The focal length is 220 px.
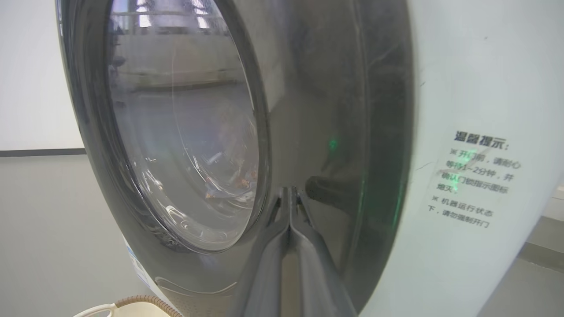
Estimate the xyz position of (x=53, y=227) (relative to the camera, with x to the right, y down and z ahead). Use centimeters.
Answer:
(-79.1, 24.5, 72.5)

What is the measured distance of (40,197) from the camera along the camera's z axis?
0.890 m

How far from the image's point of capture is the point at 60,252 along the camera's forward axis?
2.052 feet

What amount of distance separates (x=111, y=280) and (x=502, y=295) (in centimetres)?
107.2

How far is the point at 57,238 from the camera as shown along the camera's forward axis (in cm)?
67.7

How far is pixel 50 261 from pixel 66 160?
910 millimetres

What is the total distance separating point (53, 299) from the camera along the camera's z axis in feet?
1.620

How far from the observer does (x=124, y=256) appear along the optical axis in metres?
0.633

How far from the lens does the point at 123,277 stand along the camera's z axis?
566 mm

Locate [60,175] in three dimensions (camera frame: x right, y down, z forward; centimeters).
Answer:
(-112.6, 9.3, 107.3)

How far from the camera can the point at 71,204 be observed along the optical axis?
847 millimetres

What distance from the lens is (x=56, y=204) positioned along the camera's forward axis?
0.851 meters

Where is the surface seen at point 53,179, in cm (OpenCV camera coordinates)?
(-113.0, 11.0, 103.9)

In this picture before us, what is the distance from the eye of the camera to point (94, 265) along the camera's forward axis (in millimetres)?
596
